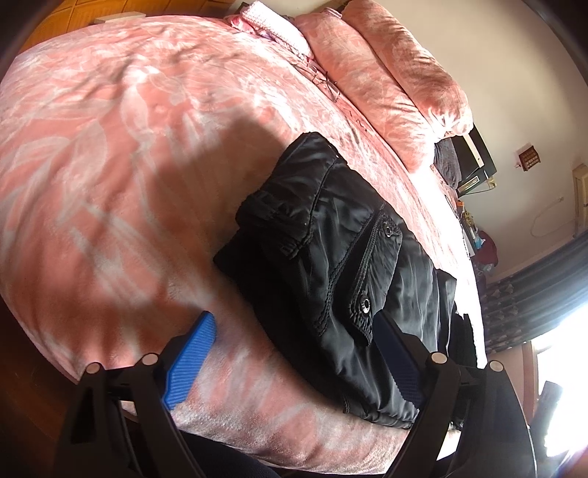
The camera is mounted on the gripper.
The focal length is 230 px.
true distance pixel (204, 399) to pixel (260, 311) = 6.1 cm
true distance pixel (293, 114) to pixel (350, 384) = 30.7 cm
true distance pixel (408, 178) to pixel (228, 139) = 54.8 cm
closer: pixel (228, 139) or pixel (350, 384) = pixel (350, 384)
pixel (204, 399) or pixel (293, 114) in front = pixel (204, 399)
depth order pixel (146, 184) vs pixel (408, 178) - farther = pixel (408, 178)
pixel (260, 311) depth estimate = 12.9 cm
